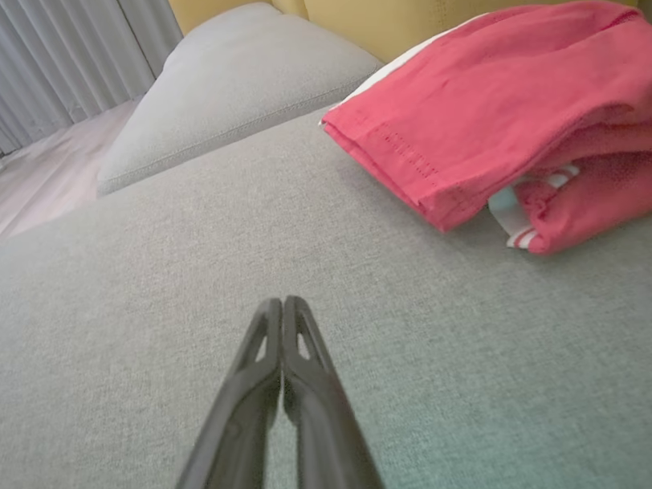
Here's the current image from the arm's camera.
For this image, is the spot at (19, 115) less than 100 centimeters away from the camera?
No.
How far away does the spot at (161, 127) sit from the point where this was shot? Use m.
0.699 meters.
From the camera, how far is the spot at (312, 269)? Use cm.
22.3 centimeters.
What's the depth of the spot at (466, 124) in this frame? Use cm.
20.8 centimeters.
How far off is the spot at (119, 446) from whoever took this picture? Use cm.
16.8 centimeters.
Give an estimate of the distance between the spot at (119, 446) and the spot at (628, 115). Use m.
0.256 meters.
